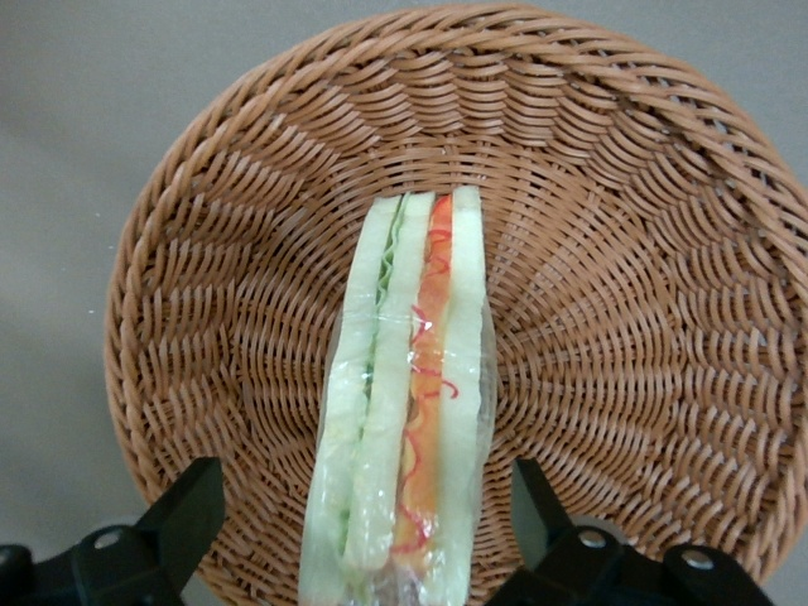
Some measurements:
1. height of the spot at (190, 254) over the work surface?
3.6 centimeters
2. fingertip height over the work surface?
9.3 centimeters
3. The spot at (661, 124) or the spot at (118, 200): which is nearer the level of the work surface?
The spot at (118, 200)
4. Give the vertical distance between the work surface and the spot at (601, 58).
5.7 centimeters
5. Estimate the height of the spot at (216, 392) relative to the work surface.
1.9 centimeters
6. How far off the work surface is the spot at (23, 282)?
0.0 centimeters
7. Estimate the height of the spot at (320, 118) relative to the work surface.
3.8 centimeters
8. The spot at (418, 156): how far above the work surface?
1.5 centimeters
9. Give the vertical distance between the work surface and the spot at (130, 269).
5.5 centimeters
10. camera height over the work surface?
23.8 centimeters
